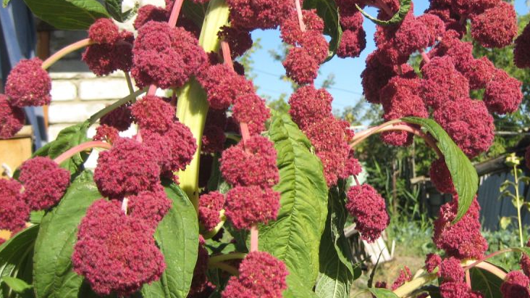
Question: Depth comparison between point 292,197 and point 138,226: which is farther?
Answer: point 292,197

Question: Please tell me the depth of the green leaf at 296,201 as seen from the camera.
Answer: 84.3cm

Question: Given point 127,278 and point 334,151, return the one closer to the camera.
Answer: point 127,278

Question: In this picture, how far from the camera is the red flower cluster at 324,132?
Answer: 86.7cm

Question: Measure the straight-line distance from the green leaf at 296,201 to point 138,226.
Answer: 16.7cm

